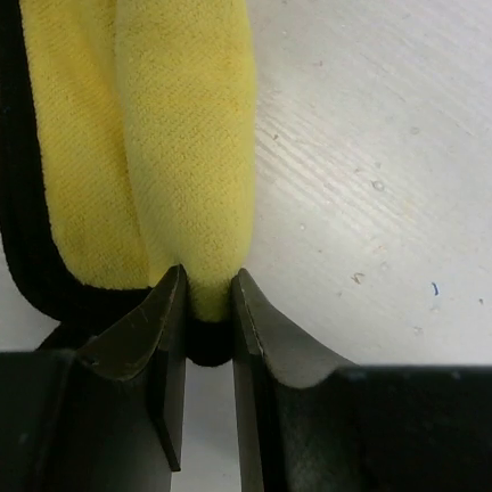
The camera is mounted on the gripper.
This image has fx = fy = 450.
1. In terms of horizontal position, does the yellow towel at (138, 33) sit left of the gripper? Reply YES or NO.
YES
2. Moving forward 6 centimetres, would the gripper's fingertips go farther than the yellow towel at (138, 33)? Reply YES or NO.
YES
